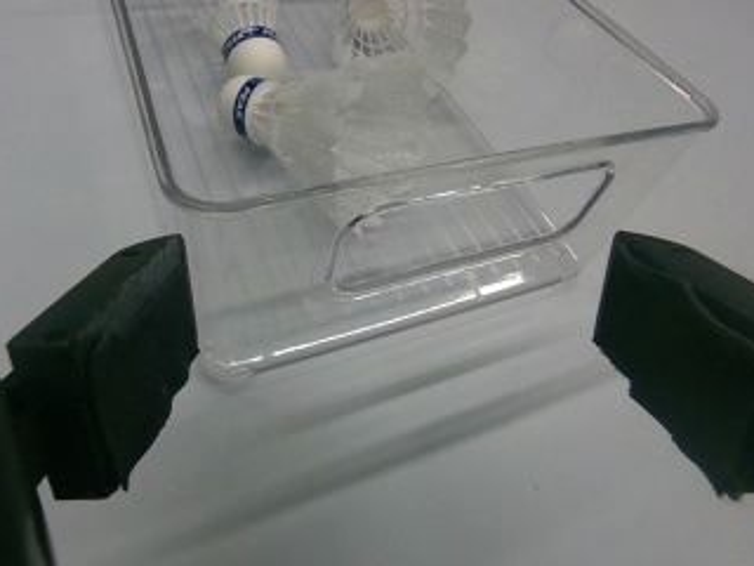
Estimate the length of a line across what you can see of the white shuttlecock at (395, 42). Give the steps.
Actual size ≈ 6.3 cm
Opposite edges: (335, 42), (465, 42)
Size in the image = 465 - 335 = 130 px
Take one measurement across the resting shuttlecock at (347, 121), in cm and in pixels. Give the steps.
Actual size ≈ 7.5 cm
Opposite edges: (239, 136), (425, 111)
Size in the image = √((425 - 239)² + (136 - 111)²) = 188 px
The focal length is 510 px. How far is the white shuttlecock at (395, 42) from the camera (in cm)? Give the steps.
Distance from the camera = focal length · actual size / size in the image = 510 · 6.3 / 130 = 24.7 cm
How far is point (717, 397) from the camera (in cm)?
7.4
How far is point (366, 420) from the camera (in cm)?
15.5
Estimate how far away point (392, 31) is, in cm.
26.0
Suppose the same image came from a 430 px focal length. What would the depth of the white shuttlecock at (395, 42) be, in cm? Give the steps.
Distance from the camera = focal length · actual size / size in the image = 430 · 6.3 / 130 = 20.8 cm
